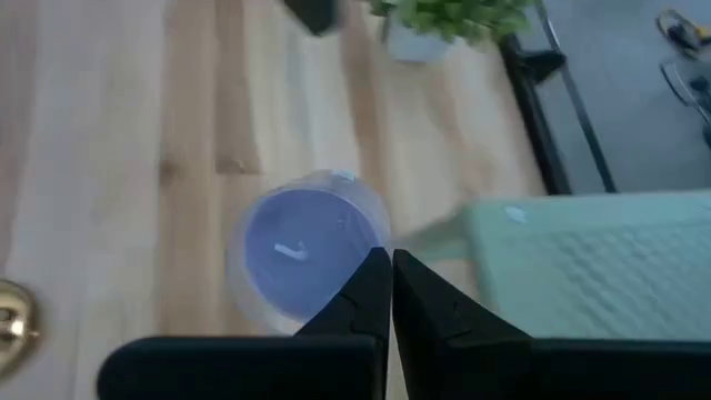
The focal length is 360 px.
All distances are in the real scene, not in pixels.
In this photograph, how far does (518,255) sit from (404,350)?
120mm

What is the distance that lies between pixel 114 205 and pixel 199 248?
0.07m

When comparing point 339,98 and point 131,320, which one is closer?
point 131,320

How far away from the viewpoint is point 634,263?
8.17 inches

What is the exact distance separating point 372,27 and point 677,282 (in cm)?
37.1

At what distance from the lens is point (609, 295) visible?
0.632 ft

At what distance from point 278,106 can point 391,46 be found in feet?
0.49

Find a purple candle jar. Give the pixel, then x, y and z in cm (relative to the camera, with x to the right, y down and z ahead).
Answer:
(306,250), at (-1.6, 1.5, 11.6)

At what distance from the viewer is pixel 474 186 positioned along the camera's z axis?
38.9 centimetres

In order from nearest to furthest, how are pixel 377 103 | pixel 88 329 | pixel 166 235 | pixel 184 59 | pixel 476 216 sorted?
pixel 476 216 < pixel 88 329 < pixel 166 235 < pixel 184 59 < pixel 377 103

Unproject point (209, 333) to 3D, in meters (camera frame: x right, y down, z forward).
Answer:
(-0.107, 0.095, 0.262)

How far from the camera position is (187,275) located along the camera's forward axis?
270mm

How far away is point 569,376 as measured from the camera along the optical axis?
3.6 centimetres

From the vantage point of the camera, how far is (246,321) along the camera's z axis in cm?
27.2

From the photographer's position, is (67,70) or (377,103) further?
(377,103)

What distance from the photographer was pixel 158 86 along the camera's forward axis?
0.32 metres

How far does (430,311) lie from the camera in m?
0.07

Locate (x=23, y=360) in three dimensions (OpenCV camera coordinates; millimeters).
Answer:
(-206, 98, 224)
